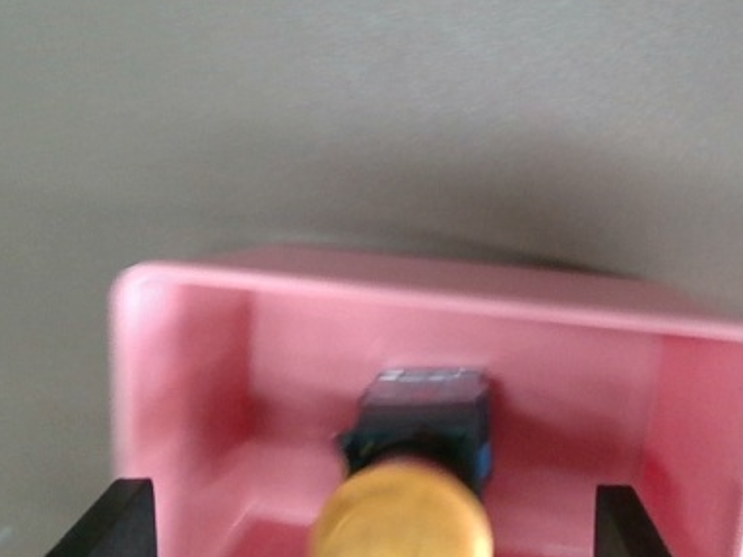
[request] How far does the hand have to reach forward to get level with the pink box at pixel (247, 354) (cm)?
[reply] Around 7.6 cm.
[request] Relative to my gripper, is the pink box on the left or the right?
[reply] Left.
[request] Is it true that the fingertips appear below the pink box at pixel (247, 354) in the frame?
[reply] Yes.
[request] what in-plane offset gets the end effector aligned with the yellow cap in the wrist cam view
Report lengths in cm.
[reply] 0.4 cm right / 0.9 cm down.
